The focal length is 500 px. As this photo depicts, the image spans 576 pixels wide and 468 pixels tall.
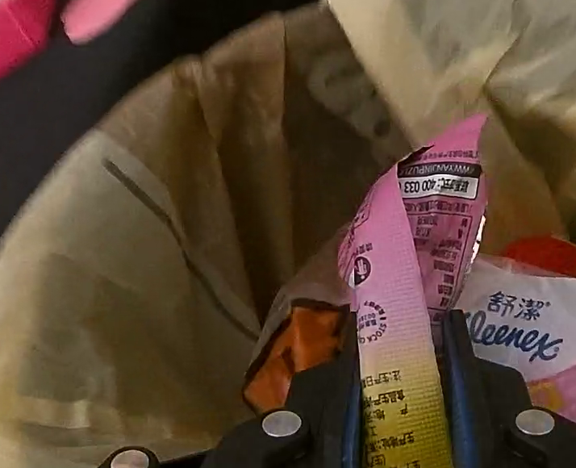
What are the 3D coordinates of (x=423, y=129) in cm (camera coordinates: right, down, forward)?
(4.1, -3.2, 14.8)

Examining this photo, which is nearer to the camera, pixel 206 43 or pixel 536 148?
pixel 536 148

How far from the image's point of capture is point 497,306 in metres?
0.102

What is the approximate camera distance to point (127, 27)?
22.4 centimetres

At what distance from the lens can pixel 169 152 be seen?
155 mm

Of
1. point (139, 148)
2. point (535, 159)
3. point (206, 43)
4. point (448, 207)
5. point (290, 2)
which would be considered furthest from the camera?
point (290, 2)

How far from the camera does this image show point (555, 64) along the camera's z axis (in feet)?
0.383

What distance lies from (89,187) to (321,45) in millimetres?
89

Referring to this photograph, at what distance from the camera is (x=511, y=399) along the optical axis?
0.081 meters

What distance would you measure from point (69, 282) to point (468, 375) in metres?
0.113

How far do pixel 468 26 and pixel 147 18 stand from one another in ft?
0.531

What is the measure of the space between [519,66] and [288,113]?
0.081 metres

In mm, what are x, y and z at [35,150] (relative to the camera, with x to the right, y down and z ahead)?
(-112, -33, 196)

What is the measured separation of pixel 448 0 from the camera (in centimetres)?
13.5

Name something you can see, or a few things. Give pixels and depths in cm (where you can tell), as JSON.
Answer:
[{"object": "orange packet", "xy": [298, 348]}, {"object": "trash bag", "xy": [96, 276], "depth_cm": 14.3}, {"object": "Kleenex pack", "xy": [539, 332], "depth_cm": 9.9}, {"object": "pink-and-yellow wrapper", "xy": [402, 373], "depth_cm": 9.2}]

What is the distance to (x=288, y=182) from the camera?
0.181 metres

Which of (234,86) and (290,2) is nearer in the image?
(234,86)

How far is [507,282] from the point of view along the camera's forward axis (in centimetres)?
10.4
